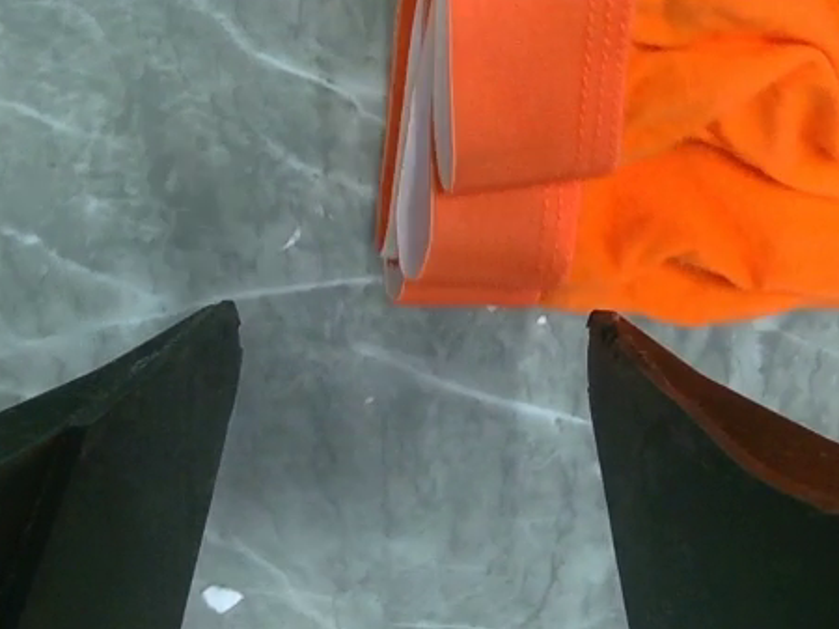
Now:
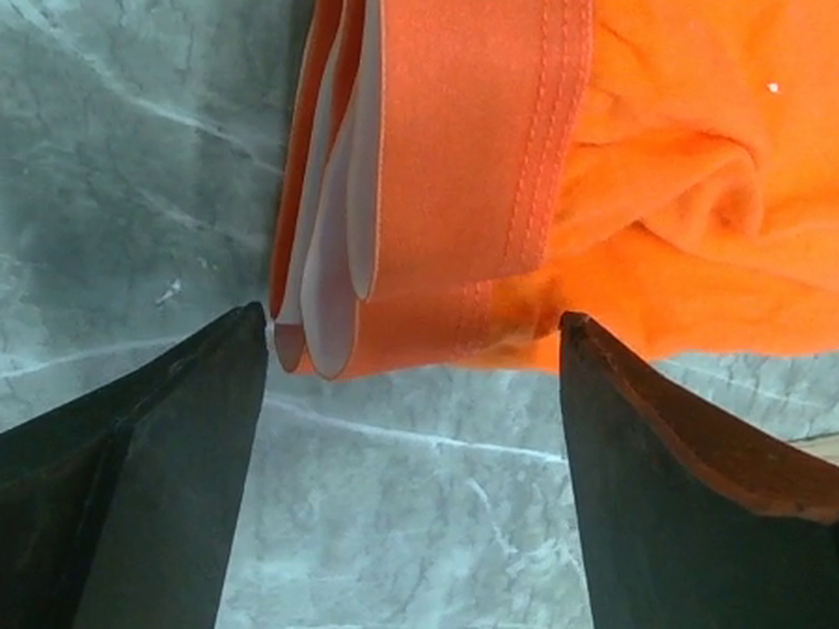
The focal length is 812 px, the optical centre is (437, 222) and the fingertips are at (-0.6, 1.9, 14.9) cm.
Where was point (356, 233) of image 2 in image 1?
[439, 135]
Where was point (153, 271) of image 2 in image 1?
[278, 218]
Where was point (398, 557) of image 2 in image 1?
[526, 550]
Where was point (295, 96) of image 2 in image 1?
[392, 45]
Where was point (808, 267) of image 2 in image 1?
out of view
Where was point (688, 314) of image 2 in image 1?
[795, 260]
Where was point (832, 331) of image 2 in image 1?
out of view
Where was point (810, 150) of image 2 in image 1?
out of view
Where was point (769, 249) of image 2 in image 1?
out of view
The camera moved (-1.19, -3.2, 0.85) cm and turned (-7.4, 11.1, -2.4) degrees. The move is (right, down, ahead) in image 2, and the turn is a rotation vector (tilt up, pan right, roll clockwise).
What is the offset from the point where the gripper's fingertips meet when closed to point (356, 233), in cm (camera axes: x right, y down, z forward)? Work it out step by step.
Match in image 1: (439, 135)
Lens distortion: small
Corrected for the turn = (439, 135) rotated by (7.4, -11.1, 2.4) degrees = (284, 21)
Disparity in y = 21 - 233 = -212 px
Pixels from centre = 21 - 222 = -201 px
Depth = (focal length * move down - pixels from centre * move ahead) / disparity = (812 * (-3.2) - (-201) * 0.85) / (-212) = (-2598.4 - (-170.85)) / (-212) = -2427.55 / (-212) = 11.5 cm
Right of the camera = (x - centre x) * depth / focal length = (356 - 437) * 11.5 / 812 = -1.1 cm
Down from the camera = (y - centre y) * depth / focal length = (233 - 222) * 11.5 / 812 = 0.2 cm
Offset = (right, down, depth) - fingertips = (-1.1, 0.2, 11.5) - (-0.6, 1.9, 14.9) = (-0.5, -1.7, -3.4) cm
Is that point where the fingertips would close? no
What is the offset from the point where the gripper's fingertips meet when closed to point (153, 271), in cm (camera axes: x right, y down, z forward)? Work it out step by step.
Match in image 1: (278, 218)
Lens distortion: small
Corrected for the turn = (278, 218) rotated by (7.4, -11.1, 2.4) degrees = (106, 98)
Disparity in y = 98 - 271 = -173 px
Pixels from centre = 98 - 222 = -124 px
Depth = (focal length * move down - pixels from centre * move ahead) / disparity = (812 * (-3.2) - (-124) * 0.85) / (-173) = (-2598.4 - (-105.4)) / (-173) = -2493 / (-173) = 14.4 cm
Right of the camera = (x - centre x) * depth / focal length = (153 - 437) * 14.4 / 812 = -5.0 cm
Down from the camera = (y - centre y) * depth / focal length = (271 - 222) * 14.4 / 812 = 0.9 cm
Offset = (right, down, depth) - fingertips = (-5.0, 0.9, 14.4) - (-0.6, 1.9, 14.9) = (-4.4, -1.0, -0.5) cm
Is that point where the fingertips would close? maybe
